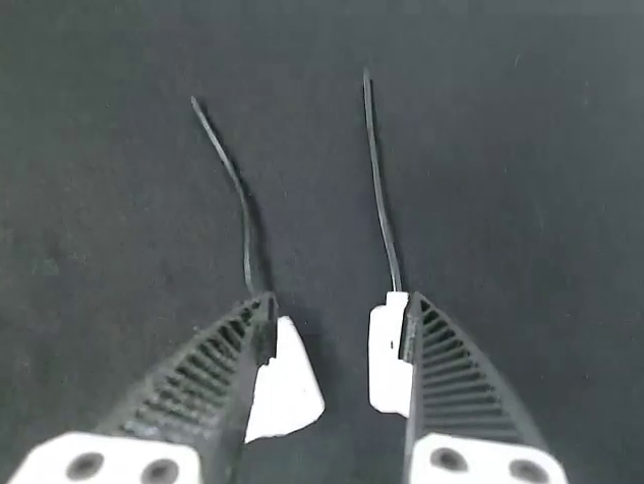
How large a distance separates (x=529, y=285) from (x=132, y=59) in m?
0.248

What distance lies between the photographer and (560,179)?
254mm

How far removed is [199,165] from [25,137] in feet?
0.314

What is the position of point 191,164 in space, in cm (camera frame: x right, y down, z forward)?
(-7.0, -4.2, 24.9)

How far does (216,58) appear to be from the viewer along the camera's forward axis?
0.840 feet

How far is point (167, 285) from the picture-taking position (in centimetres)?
24.3

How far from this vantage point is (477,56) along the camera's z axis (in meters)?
0.261

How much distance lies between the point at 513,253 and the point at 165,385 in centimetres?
20.7

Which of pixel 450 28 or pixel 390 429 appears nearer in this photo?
pixel 390 429

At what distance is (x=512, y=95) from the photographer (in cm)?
25.9

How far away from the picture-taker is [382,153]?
9.97 inches

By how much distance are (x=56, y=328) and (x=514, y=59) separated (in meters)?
0.287

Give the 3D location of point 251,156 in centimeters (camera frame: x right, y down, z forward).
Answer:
(-3.8, -4.7, 25.0)

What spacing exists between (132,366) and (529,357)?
8.06 inches

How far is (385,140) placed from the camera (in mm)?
254

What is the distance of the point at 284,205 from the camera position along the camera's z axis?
248 millimetres

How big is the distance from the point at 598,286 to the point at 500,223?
61 mm

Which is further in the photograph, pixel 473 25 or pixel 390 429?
pixel 473 25

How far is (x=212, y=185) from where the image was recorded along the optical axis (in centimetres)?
24.8

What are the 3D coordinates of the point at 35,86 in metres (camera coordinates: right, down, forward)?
(-0.158, -0.086, 0.251)
